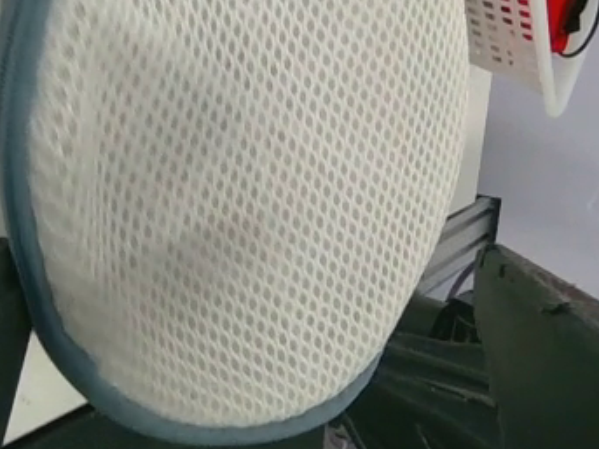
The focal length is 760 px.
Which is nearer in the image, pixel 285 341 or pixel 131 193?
pixel 131 193

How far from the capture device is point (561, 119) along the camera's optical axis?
2.603ft

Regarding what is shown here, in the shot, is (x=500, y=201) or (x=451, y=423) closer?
(x=451, y=423)

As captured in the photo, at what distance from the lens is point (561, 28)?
1.871 feet

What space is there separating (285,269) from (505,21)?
407mm

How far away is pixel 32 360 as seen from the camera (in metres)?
0.318

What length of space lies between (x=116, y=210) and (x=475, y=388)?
0.469 feet

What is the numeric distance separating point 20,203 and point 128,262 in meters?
0.023

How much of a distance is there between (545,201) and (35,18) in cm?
76.8

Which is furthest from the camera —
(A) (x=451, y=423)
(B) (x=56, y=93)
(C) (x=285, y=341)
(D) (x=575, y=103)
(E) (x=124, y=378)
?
(D) (x=575, y=103)

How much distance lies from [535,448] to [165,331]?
7.0 centimetres

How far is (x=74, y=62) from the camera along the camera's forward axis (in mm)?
119

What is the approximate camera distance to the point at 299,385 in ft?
0.559

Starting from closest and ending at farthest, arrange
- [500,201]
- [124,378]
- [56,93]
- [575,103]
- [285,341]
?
[56,93] < [124,378] < [285,341] < [575,103] < [500,201]

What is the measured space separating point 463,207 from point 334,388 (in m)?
0.617

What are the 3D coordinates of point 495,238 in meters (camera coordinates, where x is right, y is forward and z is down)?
(0.218, 0.857, 0.014)

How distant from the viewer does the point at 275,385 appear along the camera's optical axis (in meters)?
0.166

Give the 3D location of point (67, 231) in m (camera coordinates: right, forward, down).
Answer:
(-0.040, 0.129, 0.001)

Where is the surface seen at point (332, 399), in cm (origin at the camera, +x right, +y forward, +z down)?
(0.8, 18.0, 4.1)

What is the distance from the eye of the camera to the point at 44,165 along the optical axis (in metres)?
0.123

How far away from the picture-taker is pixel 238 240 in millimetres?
150

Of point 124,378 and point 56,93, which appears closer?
point 56,93

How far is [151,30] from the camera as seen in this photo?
12.5 cm
